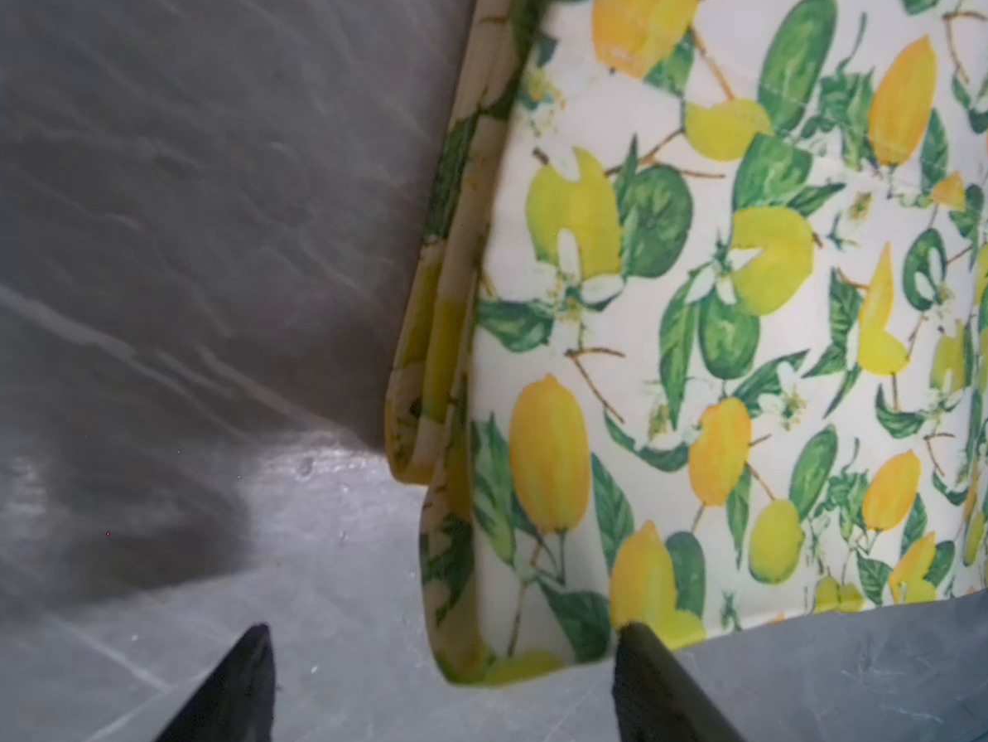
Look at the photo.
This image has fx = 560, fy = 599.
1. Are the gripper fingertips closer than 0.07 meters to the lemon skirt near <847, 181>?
No
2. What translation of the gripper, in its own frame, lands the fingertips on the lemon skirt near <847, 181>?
Right 0.090 meters, up 0.062 meters, forward 0.062 meters
